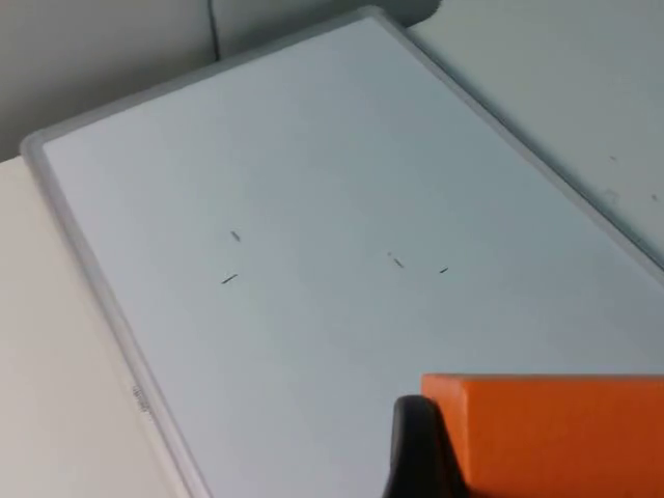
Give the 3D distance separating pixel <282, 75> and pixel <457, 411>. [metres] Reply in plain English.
As the crow flies, pixel <282, 75> to pixel <457, 411> is 0.593 m.
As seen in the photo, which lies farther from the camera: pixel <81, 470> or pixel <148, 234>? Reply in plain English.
Given pixel <81, 470> and pixel <148, 234>, the farther one from the lens is pixel <148, 234>.
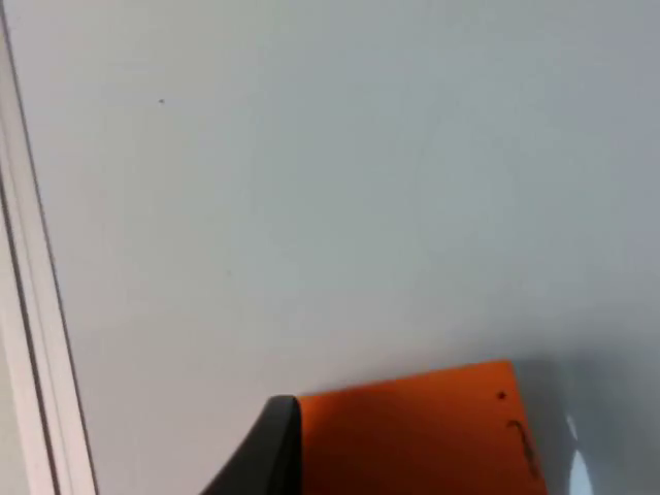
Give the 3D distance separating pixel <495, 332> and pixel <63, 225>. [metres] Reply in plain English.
As the crow flies, pixel <495, 332> to pixel <63, 225> is 0.139 m.
